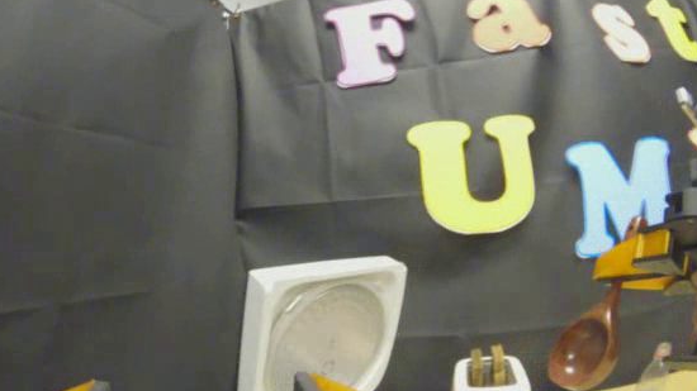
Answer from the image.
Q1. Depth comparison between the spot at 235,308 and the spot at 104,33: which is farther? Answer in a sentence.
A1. I think the spot at 235,308.

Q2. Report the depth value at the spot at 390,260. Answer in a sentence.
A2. That's 0.596 m.

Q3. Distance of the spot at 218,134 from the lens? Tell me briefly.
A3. Roughly 1.217 m from the viewpoint.

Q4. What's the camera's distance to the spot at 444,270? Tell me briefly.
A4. About 1.062 m from the camera.

